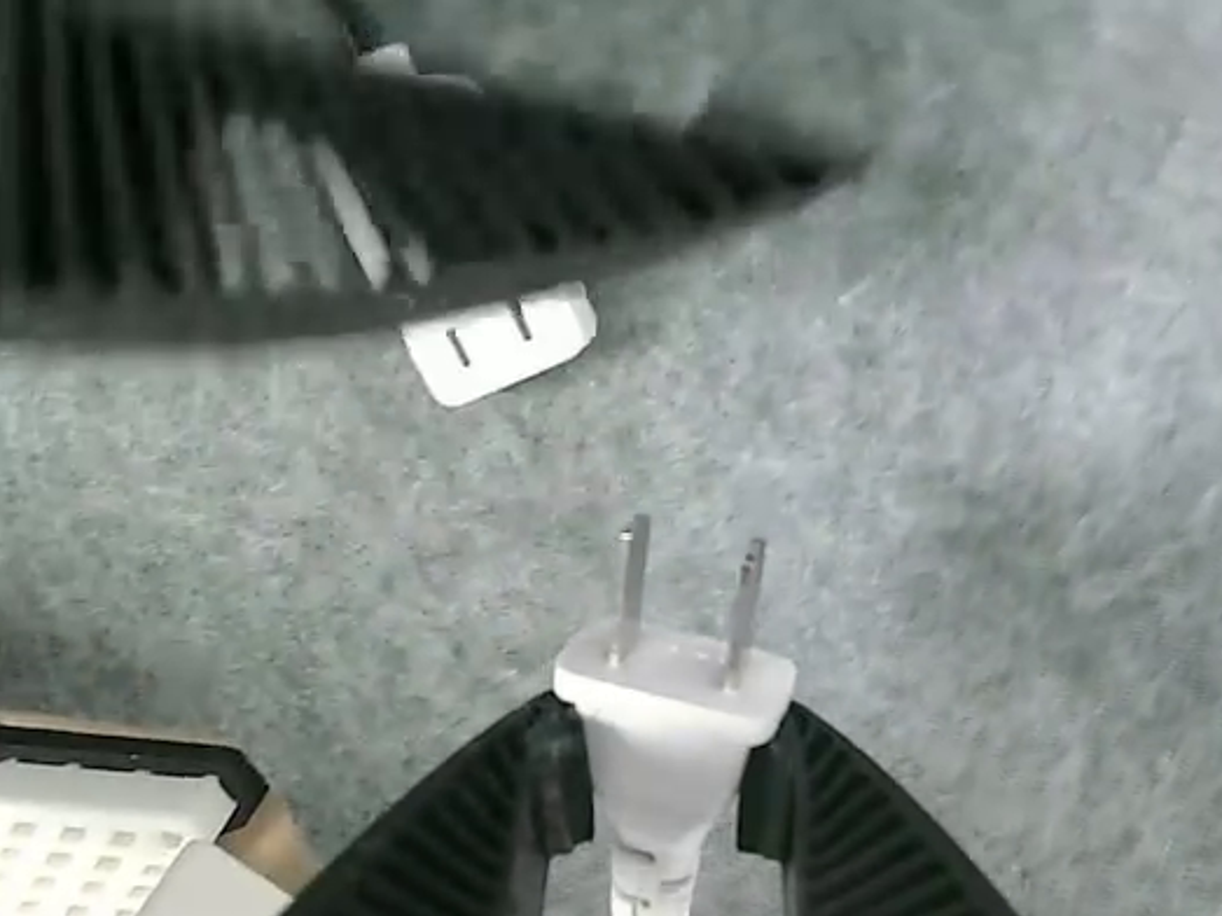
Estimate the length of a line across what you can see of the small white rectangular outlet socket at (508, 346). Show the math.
Physical size ~ 3.3 cm
Opposite edges: (417, 369), (596, 325)
Size in pixels = sqrt((596 - 417)**2 + (369 - 325)**2) = 184 px
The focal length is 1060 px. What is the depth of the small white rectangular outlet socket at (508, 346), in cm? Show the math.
Distance = focal length * physical size / size in pixels = 1060 * 3.3 / 184 = 19.0 cm
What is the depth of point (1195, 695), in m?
0.25
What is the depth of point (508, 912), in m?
0.10
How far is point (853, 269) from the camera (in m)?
0.20
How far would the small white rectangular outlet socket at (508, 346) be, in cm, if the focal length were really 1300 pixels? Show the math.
Distance = focal length * physical size / size in pixels = 1300 * 3.3 / 184 = 23.3 cm
